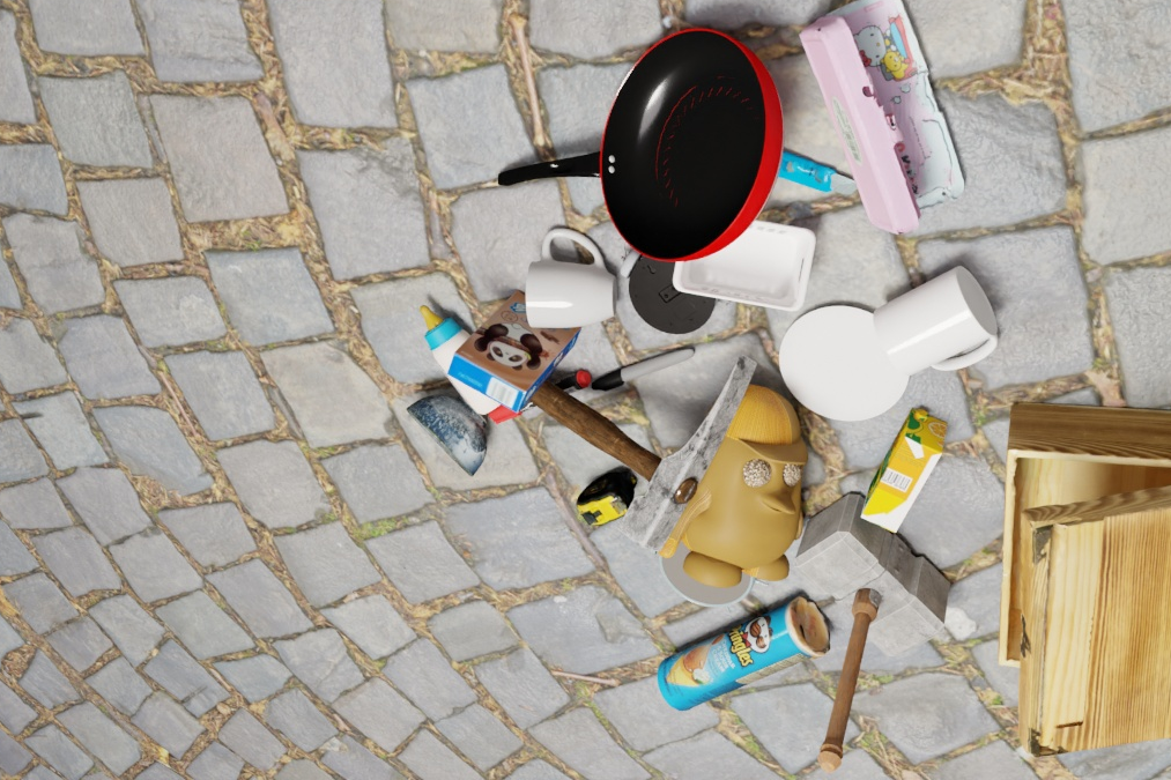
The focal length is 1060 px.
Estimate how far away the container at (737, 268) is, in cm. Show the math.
Opposite edges: (675, 263), (807, 287)
Actual span parallel to the image plane ~ 13.2 cm
Apparent span = sqrt((807 - 675)**2 + (287 - 263)**2) = 134 px
Distance = focal length * actual span / apparent span = 1060 * 13.2 / 134 = 104.4 cm
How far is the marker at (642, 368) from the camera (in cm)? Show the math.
Opposite edges: (590, 388), (694, 347)
Actual span parallel to the image plane ~ 12.5 cm
Apparent span = sqrt((694 - 590)**2 + (388 - 347)**2) = 112 px
Distance = focal length * actual span / apparent span = 1060 * 12.5 / 112 = 118.3 cm
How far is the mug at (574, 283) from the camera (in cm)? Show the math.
Opposite edges: (565, 226), (565, 328)
Actual span parallel to the image plane ~ 10.9 cm
Apparent span = 328 - 226 = 102 px
Distance = focal length * actual span / apparent span = 1060 * 10.9 / 102 = 113.3 cm
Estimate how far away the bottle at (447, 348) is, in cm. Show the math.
Opposite edges: (429, 307), (474, 411)
Actual span parallel to the image plane ~ 13.2 cm
Apparent span = sqrt((474 - 429)**2 + (411 - 307)**2) = 113 px
Distance = focal length * actual span / apparent span = 1060 * 13.2 / 113 = 123.8 cm
